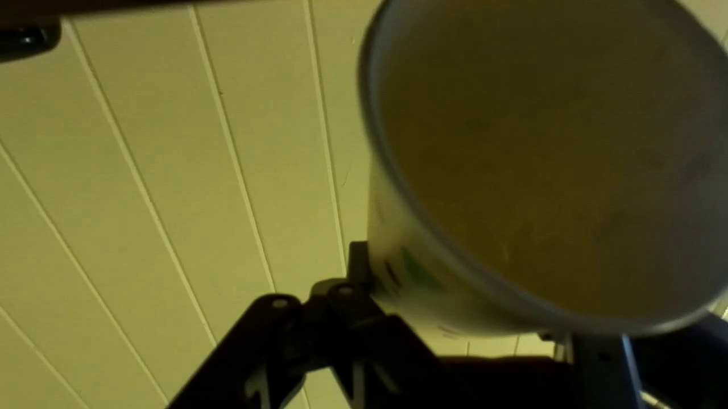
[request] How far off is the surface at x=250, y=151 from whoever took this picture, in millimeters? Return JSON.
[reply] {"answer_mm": 364}
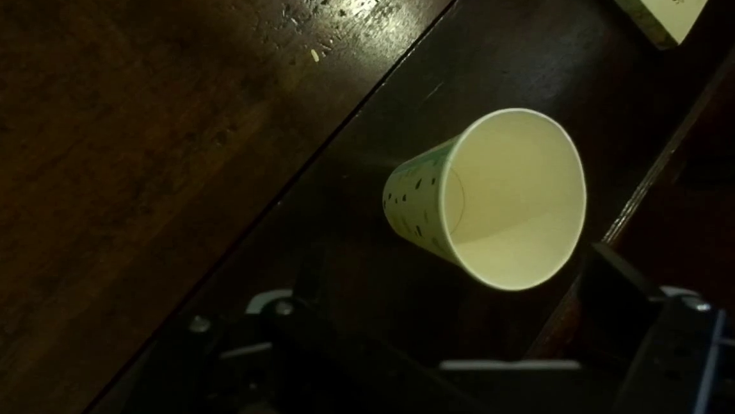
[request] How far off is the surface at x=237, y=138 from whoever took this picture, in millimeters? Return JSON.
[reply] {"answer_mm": 301}
